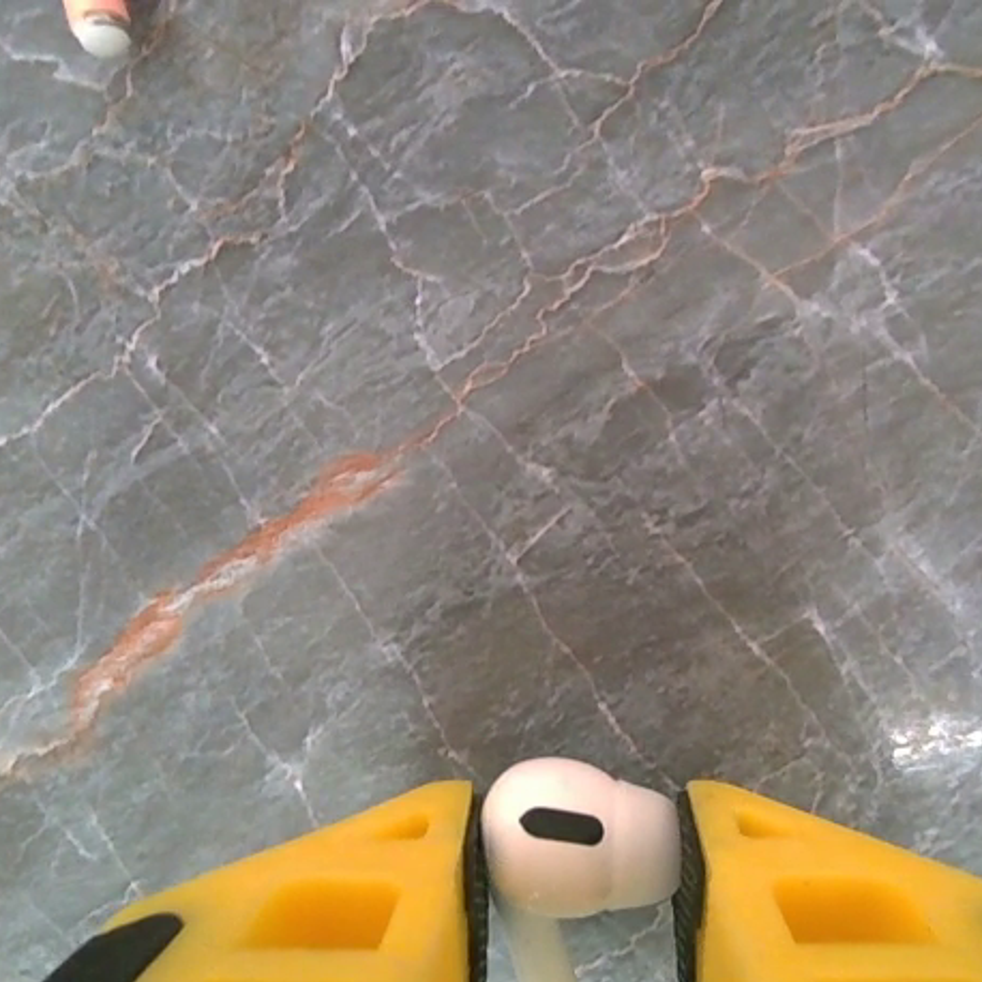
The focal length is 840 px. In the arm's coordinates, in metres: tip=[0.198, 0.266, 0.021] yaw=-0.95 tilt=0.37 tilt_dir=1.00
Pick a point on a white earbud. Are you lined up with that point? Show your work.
White earbud: pixel (571, 824)
Where the gripper would land: (588, 822)
Offset right in the image ≈ -0.001 m
Offset up in the image ≈ 0.004 m
Image right, in the arm's axes = (cos(yaw), sin(yaw)) = (cos(-0.95), sin(-0.95)) = (0.582, -0.813)
Image up, in the arm's axes = (-sin(yaw), cos(yaw)) = (0.813, 0.582)
Move = offset right * image right + offset up * image up = -0.001 * (0.582, -0.813) + 0.004 * (0.813, 0.582) = (0.003, 0.003) m
Target = tip + move = (0.198, 0.266) + (0.003, 0.003) = (0.201, 0.269) m
Length of the move = sqrt(0.003^2 + 0.003^2) = 0.004 m
Lined up (within 0.02 m)? 0.004 < 0.02, so yes
